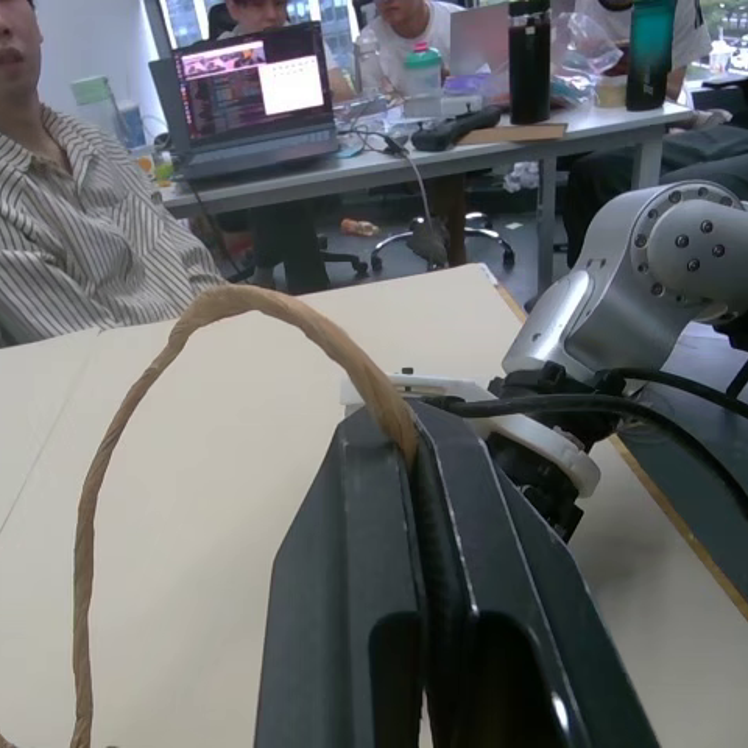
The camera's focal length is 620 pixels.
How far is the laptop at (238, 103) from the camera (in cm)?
135.0
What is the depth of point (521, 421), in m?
0.26
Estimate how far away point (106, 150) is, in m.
1.04
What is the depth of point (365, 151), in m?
1.19
